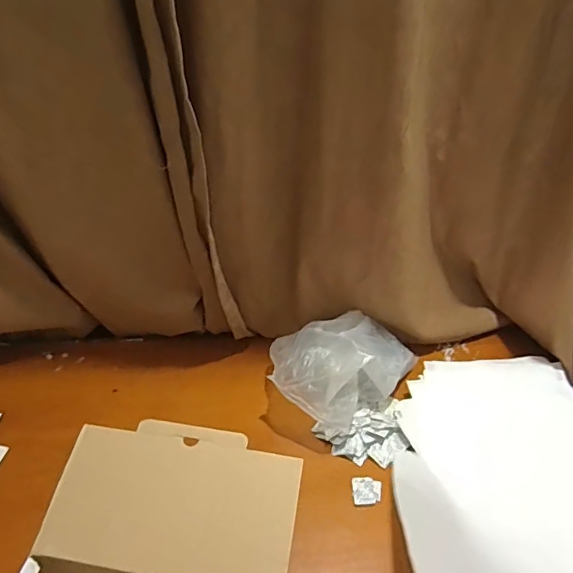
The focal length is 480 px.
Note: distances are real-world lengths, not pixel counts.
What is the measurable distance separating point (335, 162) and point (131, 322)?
1.541 feet

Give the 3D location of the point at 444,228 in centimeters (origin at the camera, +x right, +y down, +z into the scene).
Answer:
(26.0, -9.5, 79.3)

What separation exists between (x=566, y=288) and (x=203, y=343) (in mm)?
609

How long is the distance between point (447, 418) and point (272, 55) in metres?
0.583

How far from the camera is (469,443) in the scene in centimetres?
74.2

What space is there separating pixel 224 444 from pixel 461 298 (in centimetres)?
52.4

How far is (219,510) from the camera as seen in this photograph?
553mm

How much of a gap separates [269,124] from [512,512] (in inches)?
24.72

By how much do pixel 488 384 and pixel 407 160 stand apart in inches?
16.26

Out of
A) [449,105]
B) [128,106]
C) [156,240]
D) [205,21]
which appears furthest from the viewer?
[156,240]

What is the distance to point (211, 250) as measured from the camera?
69.9 cm

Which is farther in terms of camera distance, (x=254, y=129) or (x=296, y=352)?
(x=296, y=352)

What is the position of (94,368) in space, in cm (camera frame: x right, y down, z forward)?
(-34.0, 14.5, 85.5)

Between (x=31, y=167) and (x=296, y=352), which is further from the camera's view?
(x=296, y=352)

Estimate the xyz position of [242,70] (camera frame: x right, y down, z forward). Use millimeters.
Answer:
(-52, -256, 574)

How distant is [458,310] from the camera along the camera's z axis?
88.4 centimetres

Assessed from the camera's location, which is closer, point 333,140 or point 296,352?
point 333,140

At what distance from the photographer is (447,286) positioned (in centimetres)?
85.7

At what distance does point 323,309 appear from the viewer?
817 mm

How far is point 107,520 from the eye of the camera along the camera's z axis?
0.551 meters

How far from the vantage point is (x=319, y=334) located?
2.442 ft

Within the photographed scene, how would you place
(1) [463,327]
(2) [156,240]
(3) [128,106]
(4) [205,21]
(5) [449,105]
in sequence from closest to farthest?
(4) [205,21]
(3) [128,106]
(5) [449,105]
(2) [156,240]
(1) [463,327]

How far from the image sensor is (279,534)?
0.526m
